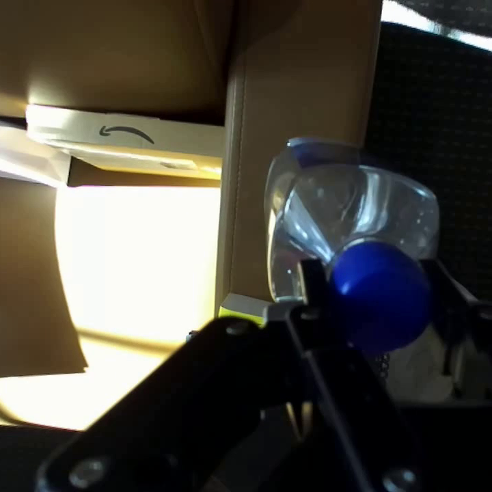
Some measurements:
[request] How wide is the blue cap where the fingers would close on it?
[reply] approximately 29 millimeters
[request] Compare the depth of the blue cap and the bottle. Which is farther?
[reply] the bottle
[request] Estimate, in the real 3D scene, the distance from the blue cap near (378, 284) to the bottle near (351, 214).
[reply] approximately 45 millimeters
